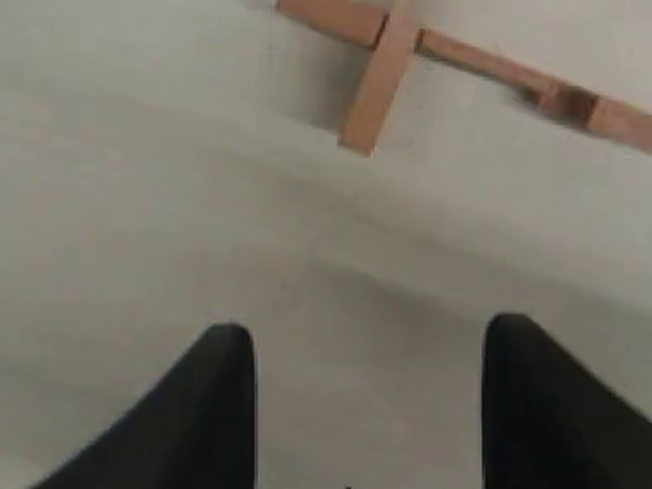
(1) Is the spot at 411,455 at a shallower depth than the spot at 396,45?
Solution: No.
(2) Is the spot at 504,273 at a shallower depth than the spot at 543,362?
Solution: No.
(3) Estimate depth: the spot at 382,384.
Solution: The spot at 382,384 sits about 18.9 cm away.
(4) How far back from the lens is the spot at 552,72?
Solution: Approximately 17.3 cm.
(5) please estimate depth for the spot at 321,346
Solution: About 18.8 cm.
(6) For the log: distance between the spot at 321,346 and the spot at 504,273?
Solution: About 4.1 cm apart.
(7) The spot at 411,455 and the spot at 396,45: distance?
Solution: It's about 9.0 cm.
